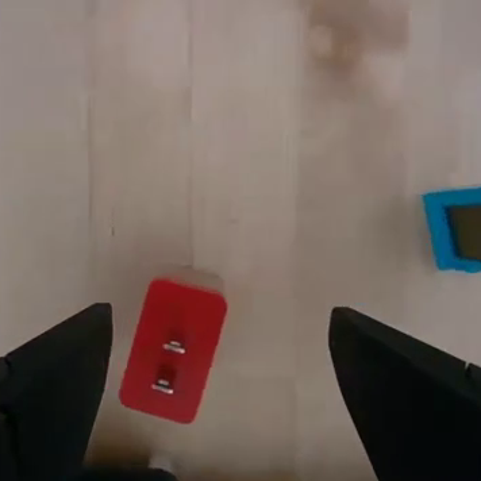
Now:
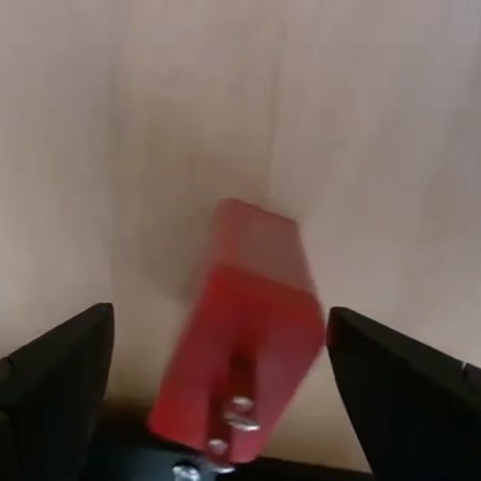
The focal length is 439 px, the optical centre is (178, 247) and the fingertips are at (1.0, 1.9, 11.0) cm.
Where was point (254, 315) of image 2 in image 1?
[182, 309]
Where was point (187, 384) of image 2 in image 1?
[143, 362]
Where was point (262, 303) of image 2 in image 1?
[185, 298]
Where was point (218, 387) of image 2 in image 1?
[162, 358]
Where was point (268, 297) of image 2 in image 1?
[189, 295]
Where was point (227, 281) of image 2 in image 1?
[163, 288]
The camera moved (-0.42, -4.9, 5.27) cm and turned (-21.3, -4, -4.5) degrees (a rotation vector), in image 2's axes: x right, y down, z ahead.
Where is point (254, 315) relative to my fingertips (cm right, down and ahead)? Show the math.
Same point in image 1: (182, 309)
Lens distortion: small
Without the rotation = (182, 309) rotated by (21.3, 4, 4.5) degrees = (215, 145)
Disparity in y = 145 − 315 = -170 px
Pixels from centre = 145 − 247 = -102 px
Depth = (focal length × move down − pixels from centre × move ahead) / disparity = (439 × (-4.9) − (-102) × 5.27) / (-170) = (-2151.1 − (-537.54)) / (-170) = -1613.56 / (-170) = 9.5 cm
Right of the camera = (x − centre x) × depth / focal length = (254 − 178) × 9.5 / 439 = 1.6 cm
Down from the camera = (y − centre y) × depth / focal length = (315 − 247) × 9.5 / 439 = 1.5 cm
From the fingertips = (right, down, depth) − fingertips = (1.6, 1.5, 9.5) − (1.0, 1.9, 11.0) = (0.6, -0.4, -1.5) cm
Between the fingers? yes
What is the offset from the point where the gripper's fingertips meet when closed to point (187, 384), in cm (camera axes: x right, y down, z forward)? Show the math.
Same point in image 1: (143, 362)
Lens distortion: small
Without the rotation = (143, 362) rotated by (21.3, 4, 4.5) degrees = (172, 194)
Disparity in y = 194 − 384 = -190 px
Pixels from centre = 194 − 247 = -53 px
Depth = (focal length × move down − pixels from centre × move ahead) / disparity = (439 × (-4.9) − (-53) × 5.27) / (-190) = (-2151.1 − (-279.31)) / (-190) = -1871.79 / (-190) = 9.9 cm
Right of the camera = (x − centre x) × depth / focal length = (187 − 178) × 9.9 / 439 = 0.2 cm
Down from the camera = (y − centre y) × depth / focal length = (384 − 247) × 9.9 / 439 = 3.1 cm
From the fingertips = (right, down, depth) − fingertips = (0.2, 3.1, 9.9) − (1.0, 1.9, 11.0) = (-0.8, 1.2, -1.1) cm
Between the fingers? yes
